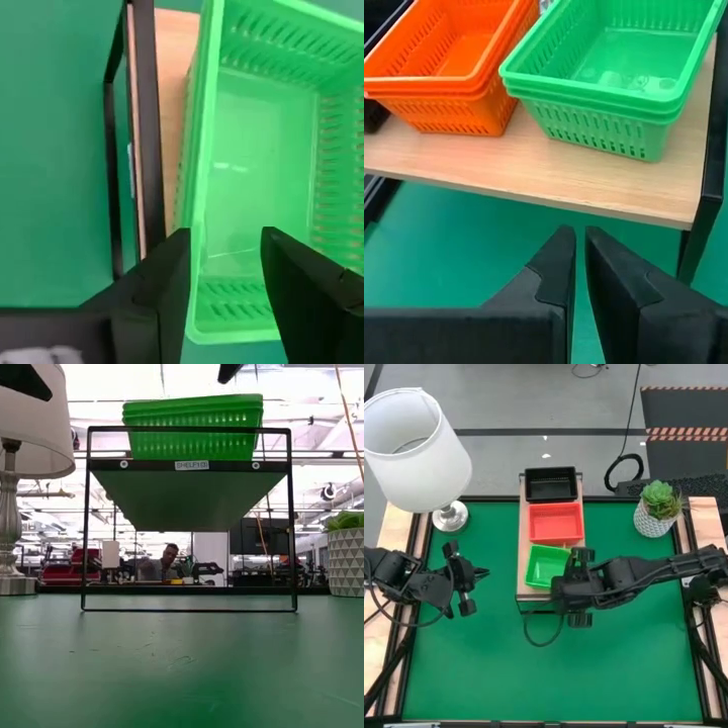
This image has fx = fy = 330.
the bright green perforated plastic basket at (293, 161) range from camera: 0.212 metres.
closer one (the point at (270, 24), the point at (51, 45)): The point at (270, 24).
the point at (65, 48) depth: 0.323 metres.
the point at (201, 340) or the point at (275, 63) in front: The point at (201, 340).
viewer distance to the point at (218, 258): 0.195 metres.
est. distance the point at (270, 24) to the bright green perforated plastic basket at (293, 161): 0.087 metres.
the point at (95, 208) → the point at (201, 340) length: 0.215 metres.
